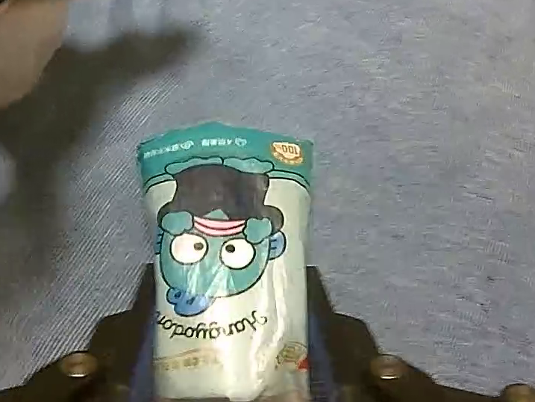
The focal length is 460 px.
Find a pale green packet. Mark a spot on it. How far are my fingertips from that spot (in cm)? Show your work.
Where the fingertips would meet: pixel (230, 284), depth ≈ 12.9 cm
Pale green packet: pixel (224, 194), depth ≈ 11.1 cm
Forward = object depth − fingertip depth = 11.1 − 12.9 = -1.8 cm
Right of the fingertips ≈ -0.2 cm
Down from the fingertips ≈ -2.8 cm
Straight-line distance = √(forward² + right² + down²) = √((-1.8)² + (-0.2)² + (-2.8)²) = 3.3 cm
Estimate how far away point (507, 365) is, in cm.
10.3
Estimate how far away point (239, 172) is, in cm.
11.4
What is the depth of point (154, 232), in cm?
11.1
